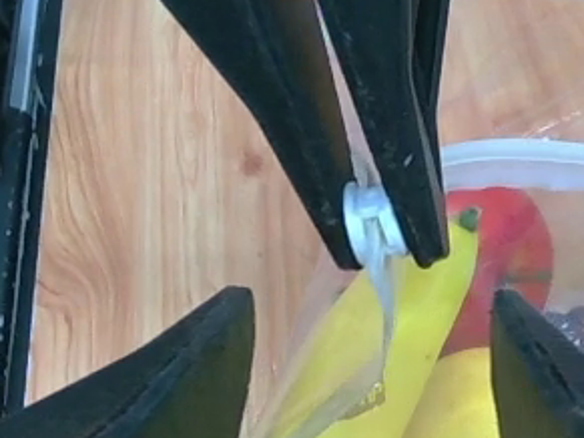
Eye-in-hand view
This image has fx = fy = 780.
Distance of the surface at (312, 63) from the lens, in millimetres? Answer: Approximately 133 mm
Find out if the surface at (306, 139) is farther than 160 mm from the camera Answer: Nope
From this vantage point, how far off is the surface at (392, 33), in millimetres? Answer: Approximately 115 mm
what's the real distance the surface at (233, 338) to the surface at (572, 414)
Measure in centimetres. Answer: Approximately 6.2 cm
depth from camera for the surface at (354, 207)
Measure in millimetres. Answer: Approximately 139 mm
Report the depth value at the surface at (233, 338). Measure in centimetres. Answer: Approximately 13.1 cm
